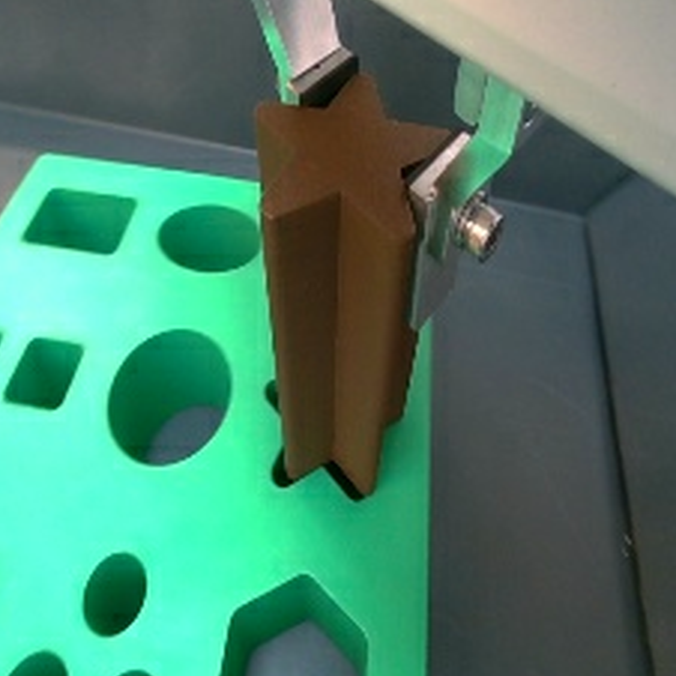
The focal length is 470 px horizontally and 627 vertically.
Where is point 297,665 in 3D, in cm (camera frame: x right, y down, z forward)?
(-1.7, 10.3, 19.3)

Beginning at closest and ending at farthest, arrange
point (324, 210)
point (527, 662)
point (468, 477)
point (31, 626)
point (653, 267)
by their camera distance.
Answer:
point (324, 210) → point (31, 626) → point (527, 662) → point (468, 477) → point (653, 267)

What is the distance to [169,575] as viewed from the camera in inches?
6.50

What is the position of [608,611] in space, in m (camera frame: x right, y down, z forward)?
(0.125, 0.095, 0.210)

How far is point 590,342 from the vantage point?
0.932ft

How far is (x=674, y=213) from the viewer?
0.273 meters

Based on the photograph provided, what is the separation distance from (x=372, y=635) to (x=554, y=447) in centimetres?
14.4

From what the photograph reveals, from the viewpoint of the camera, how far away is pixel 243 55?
32.8cm

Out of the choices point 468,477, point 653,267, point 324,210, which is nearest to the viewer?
point 324,210

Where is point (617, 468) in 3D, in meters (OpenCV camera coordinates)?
(0.150, 0.052, 0.245)

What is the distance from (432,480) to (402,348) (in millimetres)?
121

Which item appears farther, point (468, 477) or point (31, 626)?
point (468, 477)

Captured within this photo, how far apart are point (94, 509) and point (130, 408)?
48 millimetres

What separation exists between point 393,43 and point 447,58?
3.6cm

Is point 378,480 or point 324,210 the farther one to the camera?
point 378,480

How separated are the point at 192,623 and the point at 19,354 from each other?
12.5cm

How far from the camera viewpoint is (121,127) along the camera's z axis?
37.3 cm

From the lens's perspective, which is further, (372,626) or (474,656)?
(474,656)

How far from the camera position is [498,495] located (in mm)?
236

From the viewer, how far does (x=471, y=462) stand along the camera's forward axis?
244 mm

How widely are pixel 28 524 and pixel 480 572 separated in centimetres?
19.0

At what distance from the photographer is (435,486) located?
0.237 metres

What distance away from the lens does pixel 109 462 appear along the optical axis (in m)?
0.185
